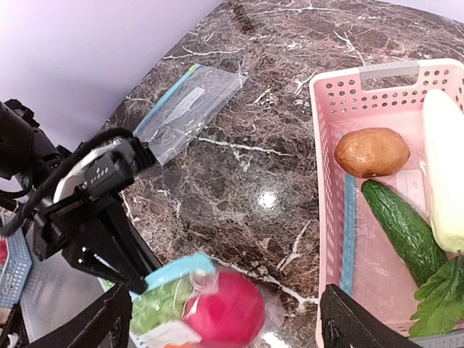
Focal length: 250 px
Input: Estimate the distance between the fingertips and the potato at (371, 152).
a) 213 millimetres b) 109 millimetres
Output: a
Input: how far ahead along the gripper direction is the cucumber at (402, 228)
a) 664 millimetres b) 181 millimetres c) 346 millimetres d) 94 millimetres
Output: d
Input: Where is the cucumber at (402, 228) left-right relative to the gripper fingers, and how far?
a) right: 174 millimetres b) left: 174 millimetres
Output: a
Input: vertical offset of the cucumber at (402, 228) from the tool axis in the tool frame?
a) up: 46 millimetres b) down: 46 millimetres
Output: b
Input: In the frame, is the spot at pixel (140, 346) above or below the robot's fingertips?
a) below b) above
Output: a
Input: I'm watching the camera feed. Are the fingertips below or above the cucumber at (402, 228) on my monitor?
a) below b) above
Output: a
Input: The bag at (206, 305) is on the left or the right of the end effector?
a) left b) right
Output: a
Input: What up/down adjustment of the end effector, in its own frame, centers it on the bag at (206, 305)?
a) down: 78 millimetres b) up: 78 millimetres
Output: a
